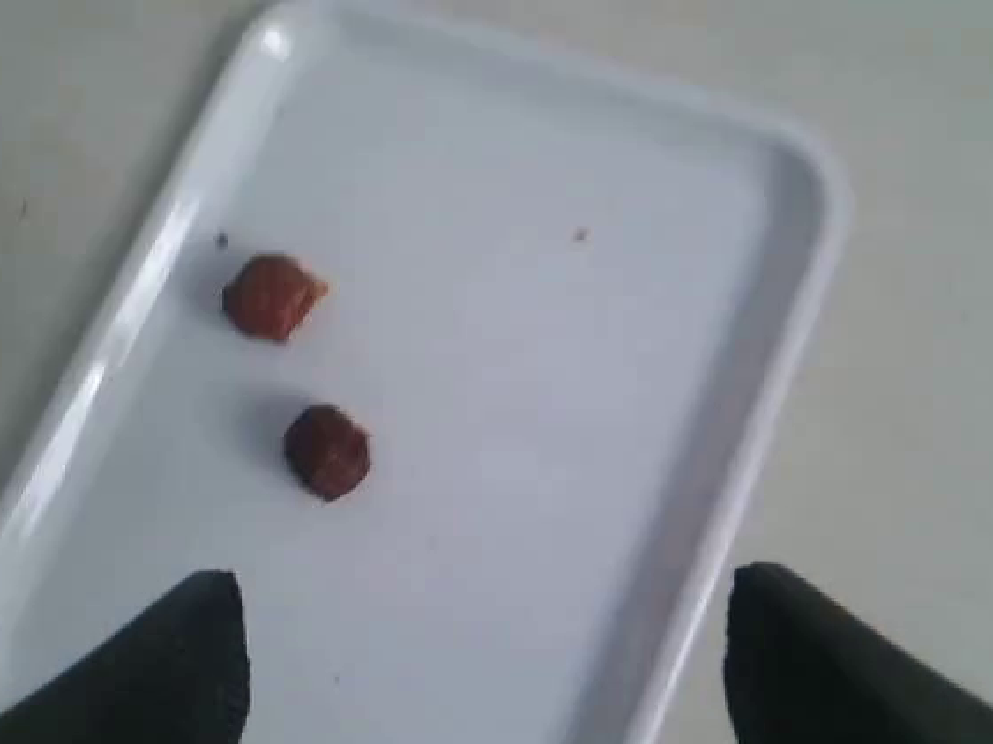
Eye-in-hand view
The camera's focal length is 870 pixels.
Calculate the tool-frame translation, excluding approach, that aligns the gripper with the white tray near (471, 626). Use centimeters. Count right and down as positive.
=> (-0.2, 7.3)
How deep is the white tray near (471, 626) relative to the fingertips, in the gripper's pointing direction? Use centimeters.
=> 10.3
